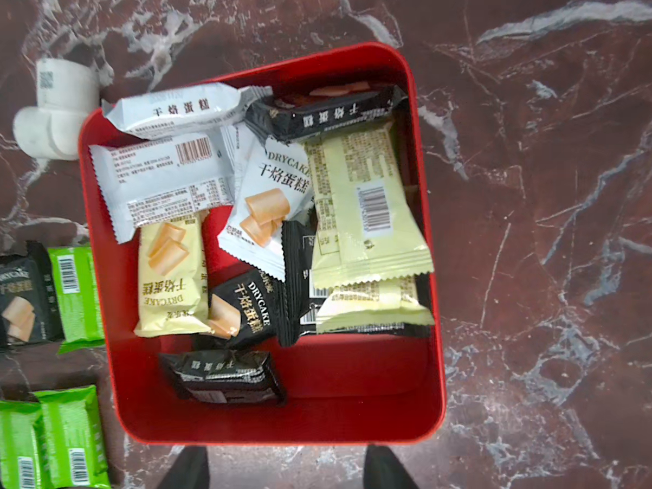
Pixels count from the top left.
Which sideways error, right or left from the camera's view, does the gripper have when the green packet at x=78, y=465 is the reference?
Right.
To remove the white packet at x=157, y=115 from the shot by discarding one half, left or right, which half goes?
Left.
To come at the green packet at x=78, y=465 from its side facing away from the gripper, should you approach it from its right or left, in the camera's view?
Left.
